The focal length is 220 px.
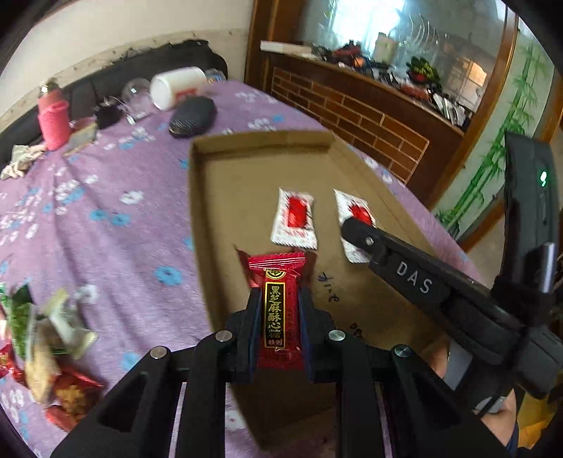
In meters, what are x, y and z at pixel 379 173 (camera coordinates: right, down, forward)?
(0.148, -0.093, 0.286)

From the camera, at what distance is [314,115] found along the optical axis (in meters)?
0.945

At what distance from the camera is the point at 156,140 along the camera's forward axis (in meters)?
0.285

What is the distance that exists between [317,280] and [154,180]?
0.220 m

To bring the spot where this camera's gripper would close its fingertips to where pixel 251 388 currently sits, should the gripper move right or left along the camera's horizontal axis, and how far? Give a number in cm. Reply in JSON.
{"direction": "left", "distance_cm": 1.9}

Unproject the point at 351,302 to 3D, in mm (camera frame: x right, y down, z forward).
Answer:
(61, 55, 171)

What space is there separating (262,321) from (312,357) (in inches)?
1.50

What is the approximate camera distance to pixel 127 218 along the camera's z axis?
0.618 feet

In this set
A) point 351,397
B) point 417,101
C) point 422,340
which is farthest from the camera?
point 417,101

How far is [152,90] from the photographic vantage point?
1.085ft

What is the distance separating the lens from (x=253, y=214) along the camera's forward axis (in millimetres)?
216

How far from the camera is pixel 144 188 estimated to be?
0.218 m

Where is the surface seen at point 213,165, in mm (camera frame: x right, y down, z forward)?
(-86, -91, 257)

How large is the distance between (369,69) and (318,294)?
0.987 m

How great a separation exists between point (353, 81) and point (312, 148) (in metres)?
0.692

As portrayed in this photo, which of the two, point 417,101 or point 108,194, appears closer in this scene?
point 108,194

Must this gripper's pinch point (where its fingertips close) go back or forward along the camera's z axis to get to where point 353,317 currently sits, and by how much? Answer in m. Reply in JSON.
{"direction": "forward", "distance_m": 0.032}

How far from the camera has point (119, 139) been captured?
0.285m

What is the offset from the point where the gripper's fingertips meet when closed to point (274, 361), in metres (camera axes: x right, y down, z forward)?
(-0.002, 0.025, -0.039)

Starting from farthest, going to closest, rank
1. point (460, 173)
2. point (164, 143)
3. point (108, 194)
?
point (460, 173) > point (164, 143) > point (108, 194)

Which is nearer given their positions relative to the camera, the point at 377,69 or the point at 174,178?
the point at 174,178

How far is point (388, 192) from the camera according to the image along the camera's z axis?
0.227 metres

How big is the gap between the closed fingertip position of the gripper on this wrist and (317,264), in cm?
6.9

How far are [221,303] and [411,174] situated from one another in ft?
2.879

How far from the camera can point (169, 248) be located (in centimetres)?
17.9

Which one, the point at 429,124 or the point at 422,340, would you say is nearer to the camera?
the point at 422,340

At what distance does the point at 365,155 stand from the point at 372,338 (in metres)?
0.271
